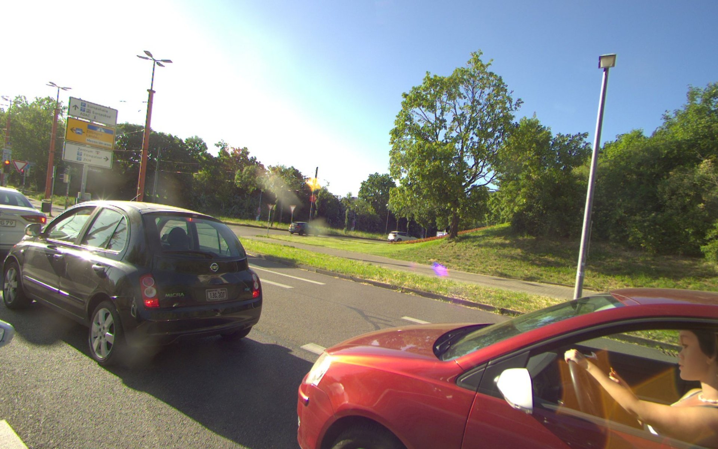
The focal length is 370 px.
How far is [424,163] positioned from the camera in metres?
22.7

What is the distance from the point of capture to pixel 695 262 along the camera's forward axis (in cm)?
1548

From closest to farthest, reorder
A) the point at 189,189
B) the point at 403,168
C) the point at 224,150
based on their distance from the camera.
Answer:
the point at 403,168 < the point at 189,189 < the point at 224,150

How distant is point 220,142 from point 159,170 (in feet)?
51.7

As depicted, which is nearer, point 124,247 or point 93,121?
point 124,247

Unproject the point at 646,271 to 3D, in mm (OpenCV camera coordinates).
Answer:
(11930, 1486, 15394)

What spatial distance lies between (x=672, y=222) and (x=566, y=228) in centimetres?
431

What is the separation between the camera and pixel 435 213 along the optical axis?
138ft

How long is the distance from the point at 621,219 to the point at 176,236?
66.4 feet

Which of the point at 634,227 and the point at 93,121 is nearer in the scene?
the point at 634,227

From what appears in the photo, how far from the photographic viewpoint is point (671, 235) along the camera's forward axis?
1678 centimetres

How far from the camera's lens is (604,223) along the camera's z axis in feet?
60.8

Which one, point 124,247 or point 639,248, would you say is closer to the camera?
point 124,247

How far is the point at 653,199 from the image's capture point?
18.1 meters

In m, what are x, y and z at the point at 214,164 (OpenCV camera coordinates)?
(-29.20, -13.48, 73.73)

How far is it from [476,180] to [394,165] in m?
6.06

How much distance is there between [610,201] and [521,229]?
193 inches

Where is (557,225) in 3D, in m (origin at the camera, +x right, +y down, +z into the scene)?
(10.45, -0.47, 19.56)

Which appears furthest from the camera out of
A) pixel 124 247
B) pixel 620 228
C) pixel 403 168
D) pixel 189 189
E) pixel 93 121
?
pixel 189 189

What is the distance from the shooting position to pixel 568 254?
18079 mm

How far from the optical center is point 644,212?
57.5ft

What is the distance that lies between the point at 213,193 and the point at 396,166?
60.1 m

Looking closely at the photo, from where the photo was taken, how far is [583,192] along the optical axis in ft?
65.9
